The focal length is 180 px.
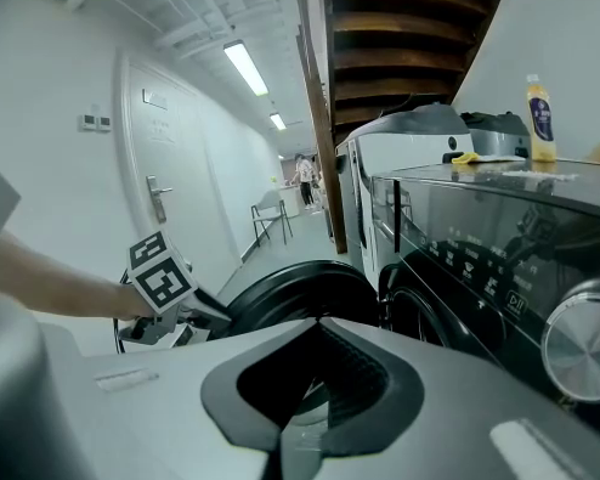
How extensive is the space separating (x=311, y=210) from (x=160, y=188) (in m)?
2.930

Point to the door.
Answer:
(300, 289)

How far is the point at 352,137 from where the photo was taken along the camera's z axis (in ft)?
2.450

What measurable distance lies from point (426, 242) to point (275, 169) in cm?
430.5

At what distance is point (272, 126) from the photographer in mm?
3975

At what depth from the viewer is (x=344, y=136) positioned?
5.019 feet

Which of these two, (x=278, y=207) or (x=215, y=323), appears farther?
(x=278, y=207)

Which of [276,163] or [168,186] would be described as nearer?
[168,186]

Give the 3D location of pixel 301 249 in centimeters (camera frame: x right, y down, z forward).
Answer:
(2.0, 12.0, 225.6)

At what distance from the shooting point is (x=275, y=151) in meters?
3.969

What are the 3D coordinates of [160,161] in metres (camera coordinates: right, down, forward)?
(-1.120, -0.603, 1.230)

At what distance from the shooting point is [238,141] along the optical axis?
2662mm

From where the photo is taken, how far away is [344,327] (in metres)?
0.092

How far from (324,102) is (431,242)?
5.646 ft

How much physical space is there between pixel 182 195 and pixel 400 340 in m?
1.823

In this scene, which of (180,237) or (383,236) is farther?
(180,237)

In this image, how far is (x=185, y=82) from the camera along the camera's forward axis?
4.586 feet

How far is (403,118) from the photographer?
51.2 centimetres
